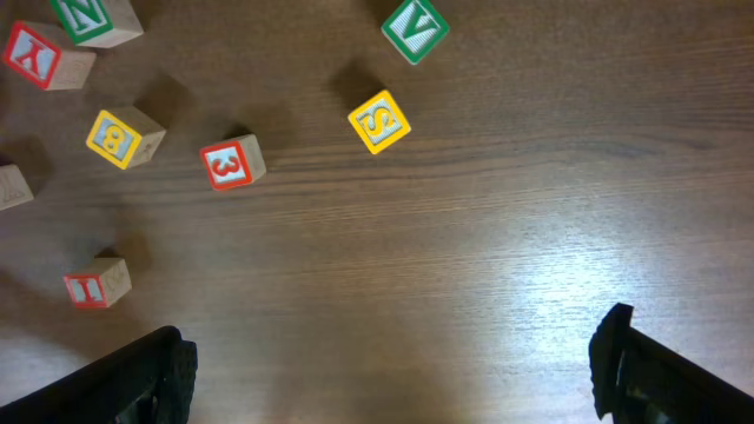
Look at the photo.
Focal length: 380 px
**Question:** Suppose the yellow-faced cube @ (378, 119) is centered in the frame; which way should the camera turn to center the green-faced cube @ (100, 21) instead, right or left?
**Answer:** Left.

**Question:** If the picture were flipped upside down, would the green-faced cube @ (100, 21) be above the yellow-faced cube @ (378, 119)?
**Answer:** No.

**Question:** Facing the camera, which way do I nudge the green-faced cube @ (100, 21) so it gets nearer the yellow-faced cube @ (378, 119), my right or left?
**Answer:** Left.

